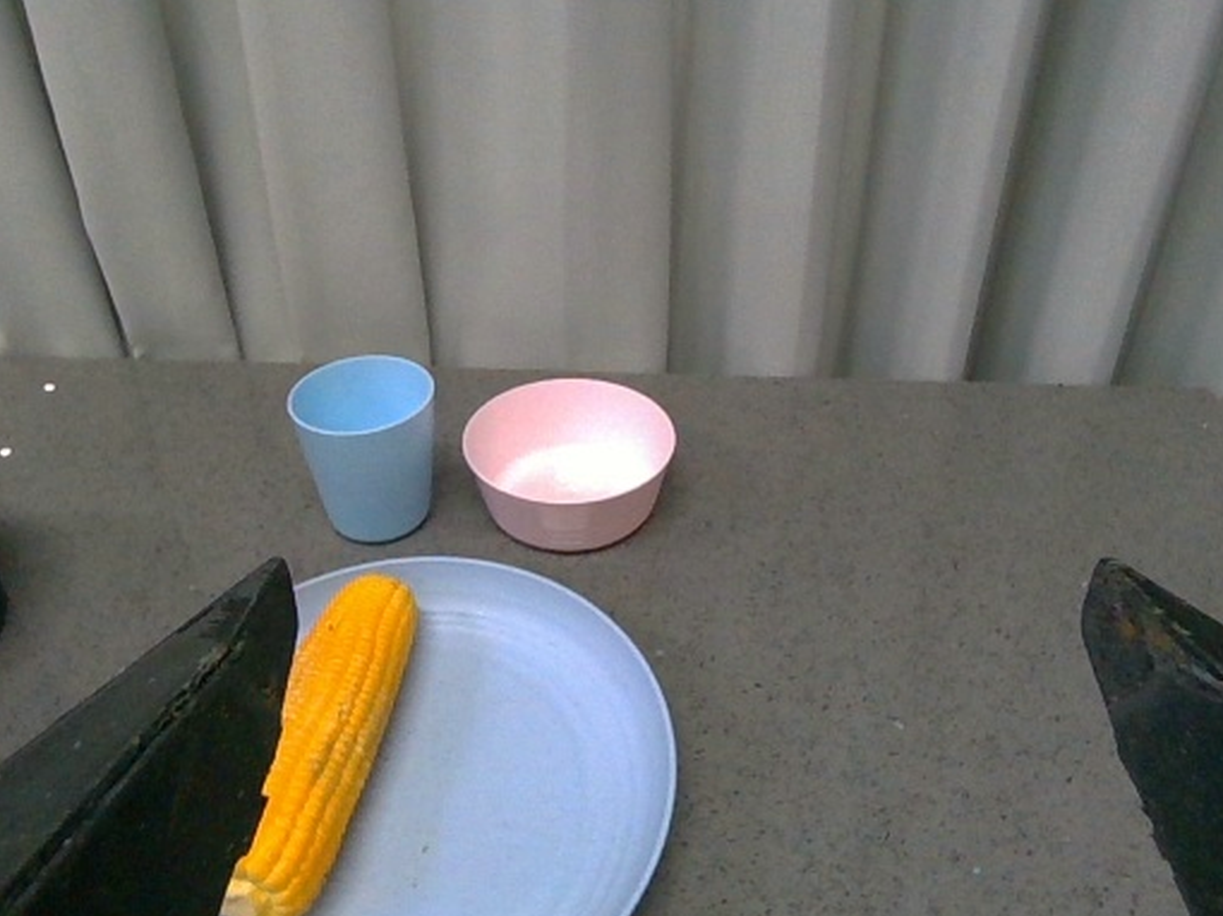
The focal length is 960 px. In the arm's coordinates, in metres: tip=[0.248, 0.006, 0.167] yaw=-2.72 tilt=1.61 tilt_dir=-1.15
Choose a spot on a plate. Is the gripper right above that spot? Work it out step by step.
Plate: at (514, 811)
Where the gripper would land: below the image
Gap right in the image: about -0.048 m
Gap up in the image: about 0.177 m
Image right, in the arm's axes = (cos(yaw), sin(yaw)) = (cos(-2.72), sin(-2.72)) = (-0.912, -0.409)
Image up, in the arm's axes = (-sin(yaw), cos(yaw)) = (0.409, -0.912)
Move = gap right * image right + gap up * image up = -0.048 * (-0.912, -0.409) + 0.177 * (0.409, -0.912) = (0.116, -0.142) m
New position = tip + move = (0.248, 0.006) + (0.116, -0.142) = (0.364, -0.136) m
Length of the move = sqrt(0.116^2 + (-0.142)^2) = 0.183 m
Lined up (within 0.02 m)? 0.183 >= 0.02, so no
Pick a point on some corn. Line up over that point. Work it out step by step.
Corn: at (348, 663)
Where the gripper would land: below the image
Gap right in the image: about -0.117 m
Gap up in the image: about 0.217 m
Image right, in the arm's axes = (cos(yaw), sin(yaw)) = (cos(-2.72), sin(-2.72)) = (-0.912, -0.409)
Image up, in the arm's axes = (-sin(yaw), cos(yaw)) = (0.409, -0.912)
Move = gap right * image right + gap up * image up = -0.117 * (-0.912, -0.409) + 0.217 * (0.409, -0.912) = (0.195, -0.150) m
New position = tip + move = (0.248, 0.006) + (0.195, -0.150) = (0.443, -0.144) m
Length of the move = sqrt(0.195^2 + (-0.150)^2) = 0.246 m
Lined up to begin with (within 0.02 m)? 0.246 >= 0.02, so no
